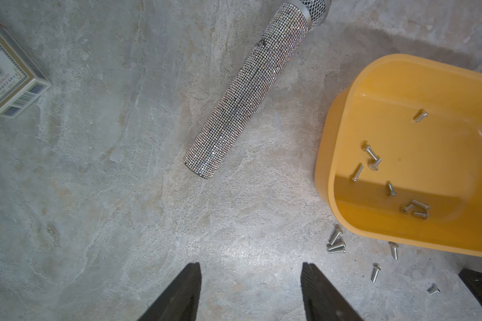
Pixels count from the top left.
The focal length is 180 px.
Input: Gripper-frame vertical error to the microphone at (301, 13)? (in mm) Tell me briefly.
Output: The gripper should go 132 mm up.
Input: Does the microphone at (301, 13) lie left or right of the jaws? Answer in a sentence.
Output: In the photo, the microphone at (301, 13) is found to the right of the gripper.
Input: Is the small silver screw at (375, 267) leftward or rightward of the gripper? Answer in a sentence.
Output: To grasp the small silver screw at (375, 267), the jaws have to slide right.
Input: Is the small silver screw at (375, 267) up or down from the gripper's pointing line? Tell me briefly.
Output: Move the gripper down.
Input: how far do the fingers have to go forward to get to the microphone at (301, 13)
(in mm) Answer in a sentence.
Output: Along the gripper's pointing direction, the microphone at (301, 13) lies ahead of the fingertips by 156 mm.
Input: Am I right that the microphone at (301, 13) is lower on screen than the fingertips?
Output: No.
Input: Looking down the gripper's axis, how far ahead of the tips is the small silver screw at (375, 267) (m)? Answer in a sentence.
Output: Only counting the approach direction, the small silver screw at (375, 267) is forward of the fingertip plane by 0.104 m.
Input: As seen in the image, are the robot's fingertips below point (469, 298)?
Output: No.
